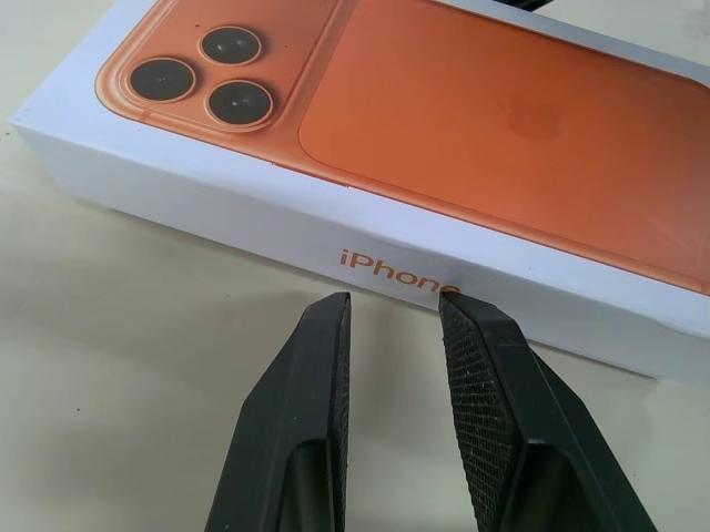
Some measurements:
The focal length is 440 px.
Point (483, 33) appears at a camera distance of 4.7 inches.
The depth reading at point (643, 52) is 5.0 inches.
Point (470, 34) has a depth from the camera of 4.7 inches.
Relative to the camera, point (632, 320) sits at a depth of 3.6 inches.
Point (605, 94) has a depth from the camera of 4.6 inches.
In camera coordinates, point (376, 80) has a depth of 4.2 inches.
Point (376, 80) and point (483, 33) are 1.5 inches apart.
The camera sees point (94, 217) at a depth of 4.7 inches.
